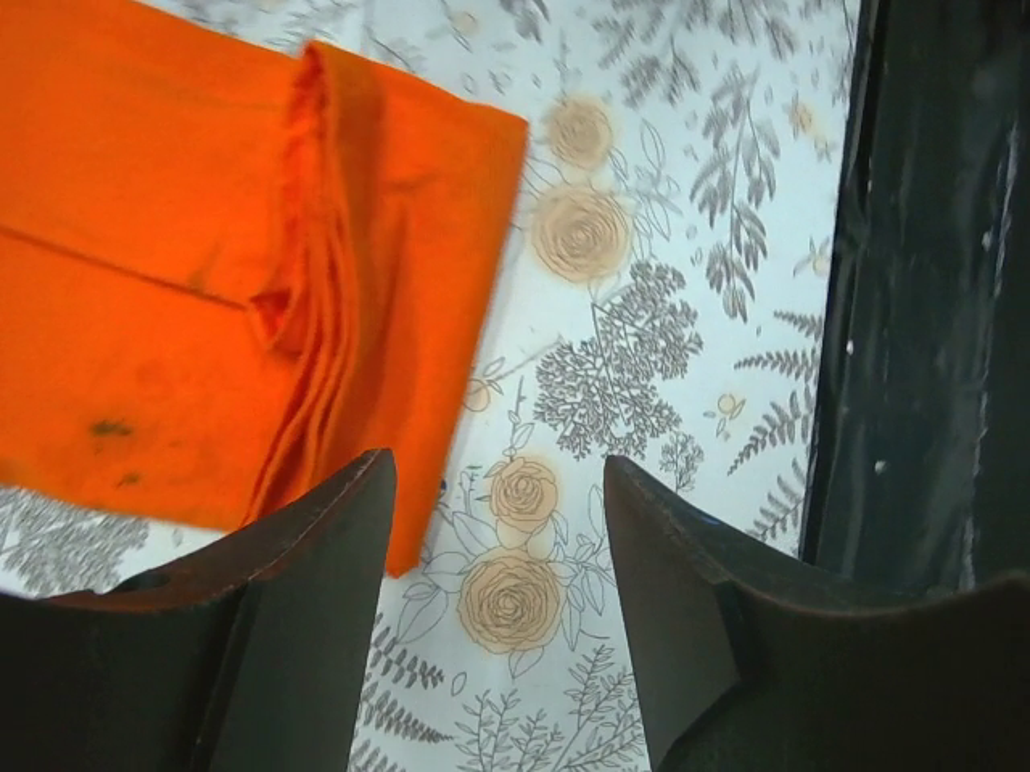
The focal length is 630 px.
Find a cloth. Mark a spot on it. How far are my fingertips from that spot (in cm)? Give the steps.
Where the fingertips would meet: at (496, 468), depth: about 14.9 cm
Cloth: at (237, 217), depth: about 22.9 cm
Ahead = object depth - fingertip depth = 22.9 - 14.9 = 8.0 cm
Right of the fingertips: about -9.5 cm
Down from the fingertips: about -8.1 cm
Total distance = sqrt(ahead^2 + right^2 + down^2) = sqrt(8.0^2 + (-9.5)^2 + (-8.1)^2) = 14.8 cm
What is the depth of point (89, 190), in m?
0.227
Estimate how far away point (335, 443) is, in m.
0.202
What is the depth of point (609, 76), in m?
0.260
